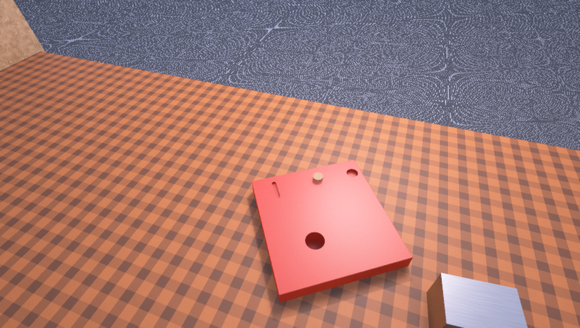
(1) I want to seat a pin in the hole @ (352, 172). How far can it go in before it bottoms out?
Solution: 7 mm
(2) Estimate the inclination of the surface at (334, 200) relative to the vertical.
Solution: 90 deg
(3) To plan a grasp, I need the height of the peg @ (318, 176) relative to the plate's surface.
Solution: 7 mm
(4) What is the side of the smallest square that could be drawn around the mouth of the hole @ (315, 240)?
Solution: 27 mm
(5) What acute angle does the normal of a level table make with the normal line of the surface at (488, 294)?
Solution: 0 deg
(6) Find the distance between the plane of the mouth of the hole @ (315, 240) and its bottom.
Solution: 21 mm
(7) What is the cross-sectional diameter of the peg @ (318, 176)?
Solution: 16 mm
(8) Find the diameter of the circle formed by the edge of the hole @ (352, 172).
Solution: 19 mm
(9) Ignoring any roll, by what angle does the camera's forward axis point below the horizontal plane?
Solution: 45 deg
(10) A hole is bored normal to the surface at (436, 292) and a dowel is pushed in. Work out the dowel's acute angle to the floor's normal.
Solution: 90 deg
